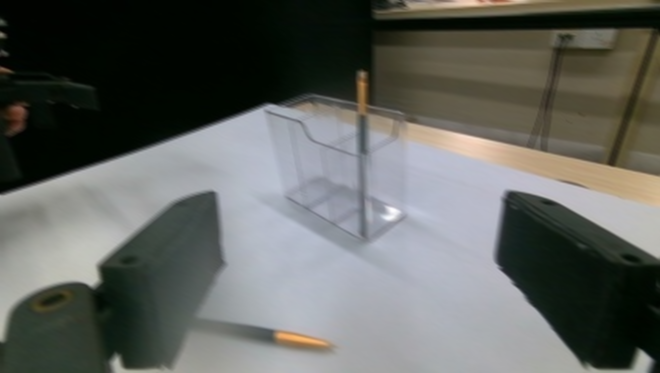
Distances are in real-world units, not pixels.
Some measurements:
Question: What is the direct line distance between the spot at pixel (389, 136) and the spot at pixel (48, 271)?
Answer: 338 mm

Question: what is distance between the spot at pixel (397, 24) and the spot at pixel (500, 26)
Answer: 353 mm

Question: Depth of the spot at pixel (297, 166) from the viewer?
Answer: 325 mm

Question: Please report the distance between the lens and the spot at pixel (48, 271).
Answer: 313 mm

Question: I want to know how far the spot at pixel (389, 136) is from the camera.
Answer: 294 mm

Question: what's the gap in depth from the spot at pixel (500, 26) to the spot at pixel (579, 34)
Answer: 155 mm

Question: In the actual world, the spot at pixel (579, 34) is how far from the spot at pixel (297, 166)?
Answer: 1238 mm

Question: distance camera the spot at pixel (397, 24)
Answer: 1170 mm

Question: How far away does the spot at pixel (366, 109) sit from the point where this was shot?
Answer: 302 mm

